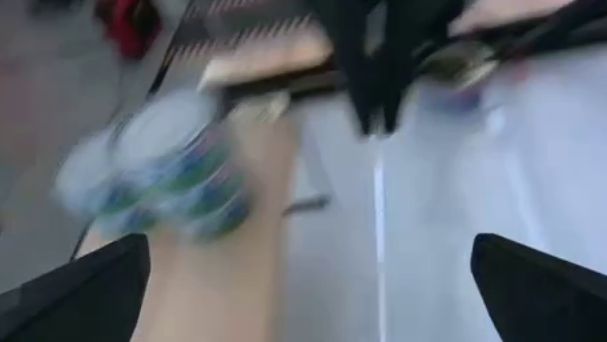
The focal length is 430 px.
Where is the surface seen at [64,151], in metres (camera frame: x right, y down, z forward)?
(-1.348, -0.113, 2.337)

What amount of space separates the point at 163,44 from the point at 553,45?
2650mm

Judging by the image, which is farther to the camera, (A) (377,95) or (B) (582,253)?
(B) (582,253)

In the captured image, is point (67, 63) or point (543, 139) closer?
point (543, 139)

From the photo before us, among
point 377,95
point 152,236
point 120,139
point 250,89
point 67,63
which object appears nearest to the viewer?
point 377,95

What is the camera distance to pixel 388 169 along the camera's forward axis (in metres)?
0.538

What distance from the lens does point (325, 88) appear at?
0.667m

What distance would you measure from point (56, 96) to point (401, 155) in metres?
2.903

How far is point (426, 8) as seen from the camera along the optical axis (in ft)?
0.404

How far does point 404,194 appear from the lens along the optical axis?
0.507 m

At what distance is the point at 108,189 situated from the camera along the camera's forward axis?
333 millimetres

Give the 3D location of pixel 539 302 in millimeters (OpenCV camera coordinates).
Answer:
(46, 26, 86)

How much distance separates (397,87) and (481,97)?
0.490 metres

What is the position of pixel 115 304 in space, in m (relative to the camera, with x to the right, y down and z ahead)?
(-0.038, 0.027, 0.085)

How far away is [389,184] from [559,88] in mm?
242

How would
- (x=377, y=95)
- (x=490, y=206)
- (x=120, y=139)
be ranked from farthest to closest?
(x=490, y=206) → (x=120, y=139) → (x=377, y=95)

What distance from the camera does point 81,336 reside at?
7.3 cm

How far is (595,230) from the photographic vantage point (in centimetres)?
42.3

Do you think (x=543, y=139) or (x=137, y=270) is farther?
(x=543, y=139)

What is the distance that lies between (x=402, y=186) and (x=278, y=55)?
1.209 feet

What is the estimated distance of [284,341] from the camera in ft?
1.416

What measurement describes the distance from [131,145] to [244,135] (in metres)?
0.143

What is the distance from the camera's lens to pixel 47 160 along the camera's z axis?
233.2 cm
